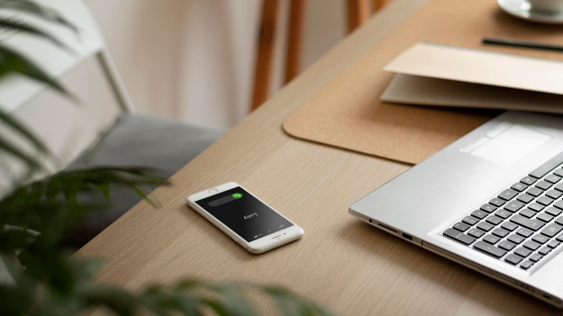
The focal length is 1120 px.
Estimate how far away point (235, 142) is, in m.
1.366
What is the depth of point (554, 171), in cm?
126.2
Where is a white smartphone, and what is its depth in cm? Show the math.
Position in the image: (244, 218)
Edges: (194, 193), (295, 239)
Span in pixels = √((295 - 194)² + (239 - 193)²) = 111 px
Actual span ≈ 12.1 cm
Depth = focal length × actual span / span in pixels = 1120 × 12.1 / 111 = 122.1 cm
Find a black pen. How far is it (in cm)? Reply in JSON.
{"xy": [530, 45], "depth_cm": 155.1}
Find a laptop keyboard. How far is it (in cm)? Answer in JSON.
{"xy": [553, 199], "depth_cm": 121.9}
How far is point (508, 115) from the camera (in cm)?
137.9
